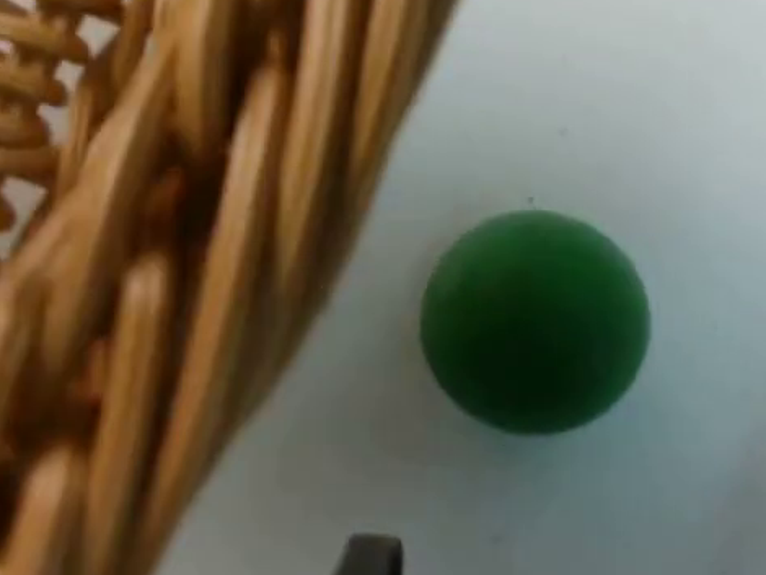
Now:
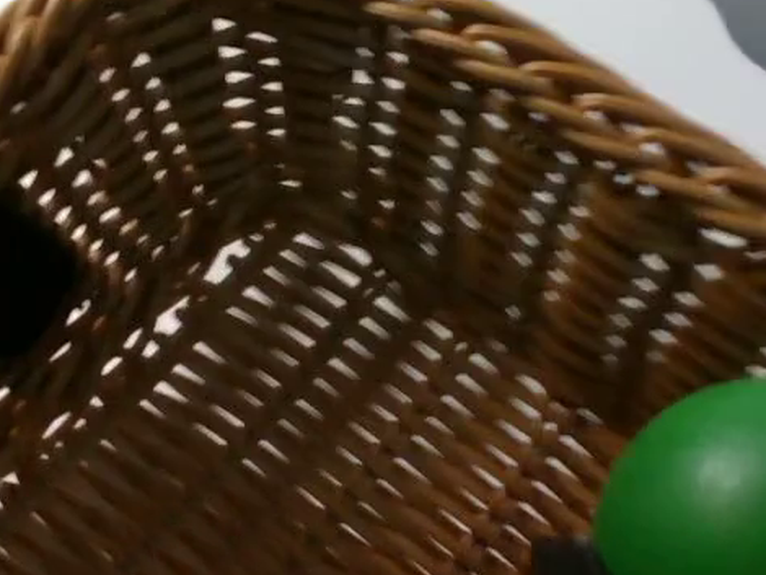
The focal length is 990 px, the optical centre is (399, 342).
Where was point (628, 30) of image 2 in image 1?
out of view
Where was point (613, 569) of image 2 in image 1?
on the gripper
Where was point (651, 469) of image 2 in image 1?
moved
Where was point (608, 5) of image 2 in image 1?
out of view
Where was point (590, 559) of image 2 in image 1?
on the gripper
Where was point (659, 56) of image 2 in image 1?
out of view
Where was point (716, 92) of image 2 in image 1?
out of view
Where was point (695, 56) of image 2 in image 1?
out of view
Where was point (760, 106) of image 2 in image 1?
out of view
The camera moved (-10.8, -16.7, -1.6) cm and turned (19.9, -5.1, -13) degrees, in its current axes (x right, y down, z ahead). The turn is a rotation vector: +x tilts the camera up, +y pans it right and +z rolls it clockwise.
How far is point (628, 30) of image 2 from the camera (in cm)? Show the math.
Same point in image 1: out of view, so can't triangulate
Estimated depth ≈ 45.3 cm
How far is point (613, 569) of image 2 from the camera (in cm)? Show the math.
Same point in image 1: it moves with the camera, so can't triangulate
Estimated depth ≈ 11.7 cm
